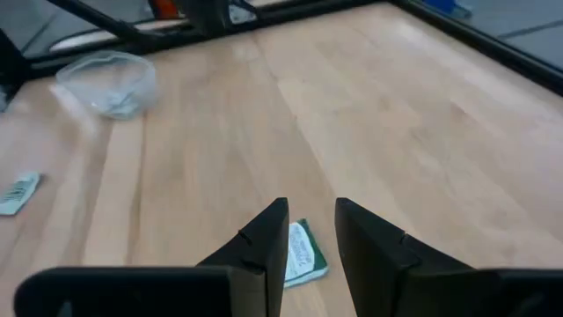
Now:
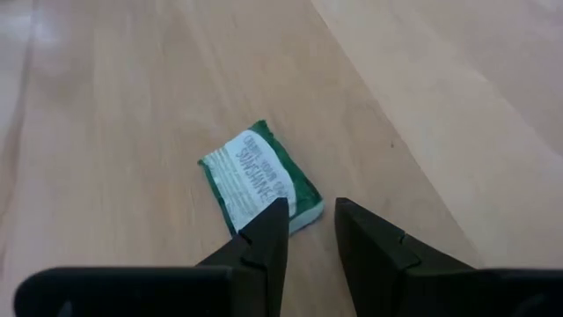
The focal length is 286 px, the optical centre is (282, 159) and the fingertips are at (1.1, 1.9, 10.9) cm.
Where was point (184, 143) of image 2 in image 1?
[238, 221]
